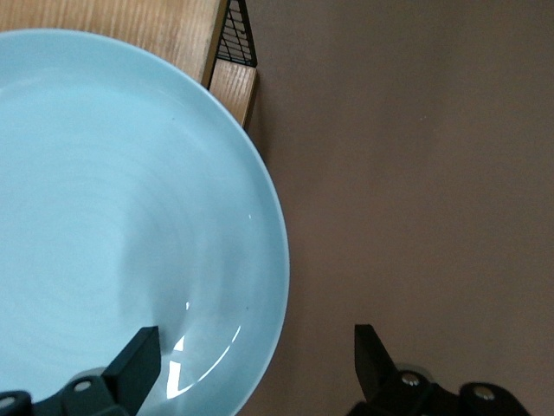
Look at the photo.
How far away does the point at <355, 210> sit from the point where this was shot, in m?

0.313 meters.

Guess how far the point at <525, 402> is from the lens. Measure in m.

0.328 meters.

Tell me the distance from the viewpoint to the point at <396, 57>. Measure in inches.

11.9 inches.

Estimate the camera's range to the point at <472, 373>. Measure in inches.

12.8 inches.

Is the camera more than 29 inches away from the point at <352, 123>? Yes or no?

No.

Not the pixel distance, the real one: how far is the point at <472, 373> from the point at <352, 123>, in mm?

269 millimeters.

